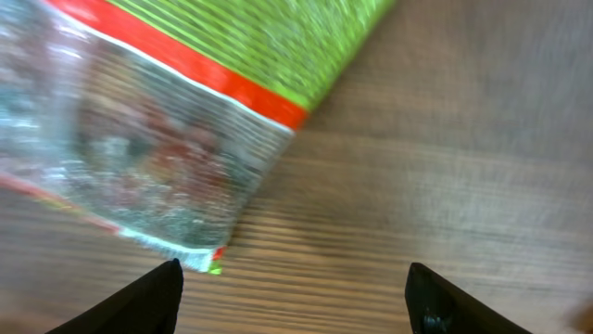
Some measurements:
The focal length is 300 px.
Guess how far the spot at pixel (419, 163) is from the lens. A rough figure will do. approx. 12cm
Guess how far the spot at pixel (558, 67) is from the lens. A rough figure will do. approx. 10cm
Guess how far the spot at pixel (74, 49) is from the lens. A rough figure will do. approx. 11cm
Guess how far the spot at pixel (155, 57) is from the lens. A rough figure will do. approx. 11cm
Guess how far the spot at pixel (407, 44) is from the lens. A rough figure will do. approx. 10cm
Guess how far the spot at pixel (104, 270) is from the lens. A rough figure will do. approx. 17cm
